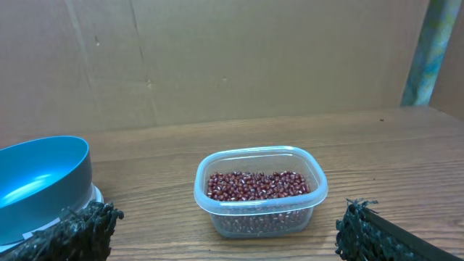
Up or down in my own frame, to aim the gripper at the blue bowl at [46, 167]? Down
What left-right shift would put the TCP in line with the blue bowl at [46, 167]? Left 29.3 cm
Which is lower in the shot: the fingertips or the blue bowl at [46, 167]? The fingertips
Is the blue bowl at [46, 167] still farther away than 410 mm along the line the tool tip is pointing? No
